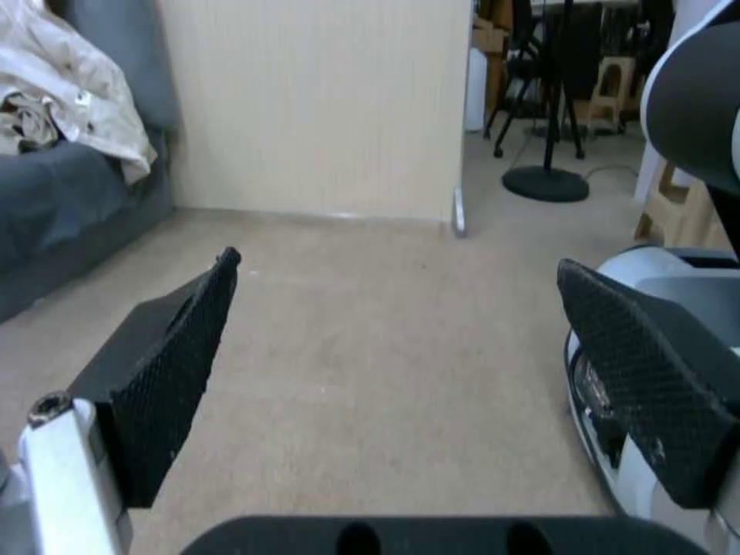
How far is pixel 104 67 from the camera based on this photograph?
3.932 ft

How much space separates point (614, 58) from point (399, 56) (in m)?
2.57

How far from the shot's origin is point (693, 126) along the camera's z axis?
44.7cm

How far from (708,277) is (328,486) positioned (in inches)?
25.70

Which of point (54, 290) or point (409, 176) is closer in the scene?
point (54, 290)

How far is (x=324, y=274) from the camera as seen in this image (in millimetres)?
1143

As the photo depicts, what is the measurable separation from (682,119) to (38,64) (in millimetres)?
1585

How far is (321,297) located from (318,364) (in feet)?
0.78

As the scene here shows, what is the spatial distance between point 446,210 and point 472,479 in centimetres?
95.3

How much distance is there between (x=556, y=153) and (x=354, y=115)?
150.2 cm

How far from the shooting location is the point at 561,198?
1.66 meters

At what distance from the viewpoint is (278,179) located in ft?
4.89

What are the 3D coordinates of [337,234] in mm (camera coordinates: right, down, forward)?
(-127, -118, 1374)

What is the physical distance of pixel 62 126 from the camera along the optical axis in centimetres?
112.7

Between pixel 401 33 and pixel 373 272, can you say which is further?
pixel 401 33

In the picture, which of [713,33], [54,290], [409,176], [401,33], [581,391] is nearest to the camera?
[713,33]

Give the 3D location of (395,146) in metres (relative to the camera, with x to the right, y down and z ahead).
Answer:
(0.084, -0.366, 1.395)

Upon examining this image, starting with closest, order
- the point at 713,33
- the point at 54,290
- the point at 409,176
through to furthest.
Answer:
the point at 713,33
the point at 54,290
the point at 409,176

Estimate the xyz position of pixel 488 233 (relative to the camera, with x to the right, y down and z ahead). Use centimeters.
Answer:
(43.0, -12.5, 140.0)

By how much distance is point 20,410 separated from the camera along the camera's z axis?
0.73 m

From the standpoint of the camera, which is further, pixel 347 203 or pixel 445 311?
pixel 347 203

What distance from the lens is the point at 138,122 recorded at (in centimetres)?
125.1

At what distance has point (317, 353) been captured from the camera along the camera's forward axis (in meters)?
0.87
